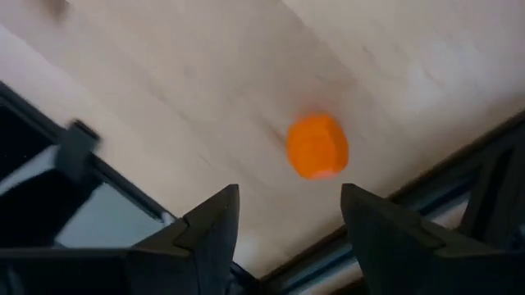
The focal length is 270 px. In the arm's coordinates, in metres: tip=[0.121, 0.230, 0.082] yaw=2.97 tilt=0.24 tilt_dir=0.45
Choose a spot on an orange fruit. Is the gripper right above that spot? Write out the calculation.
Orange fruit: at (316, 142)
Where the gripper would land: (298, 142)
Offset right in the picture ≈ 0.010 m
Offset up in the picture ≈ 0.003 m
Picture right, in the arm's axes = (cos(yaw), sin(yaw)) = (cos(2.97), sin(2.97)) = (-0.985, 0.171)
Picture up, in the arm's axes = (-sin(yaw), cos(yaw)) = (-0.171, -0.985)
Move = offset right × picture right + offset up × picture up = 0.010 × (-0.985, 0.171) + 0.003 × (-0.171, -0.985) = (-0.010, -0.001) m
Goal = tip + move = (0.121, 0.230) + (-0.010, -0.001) = (0.111, 0.229) m
Length of the move = √((-0.010)² + (-0.001)²) = 0.010 m
Lined up (within 0.02 m)? 0.010 < 0.02, so yes
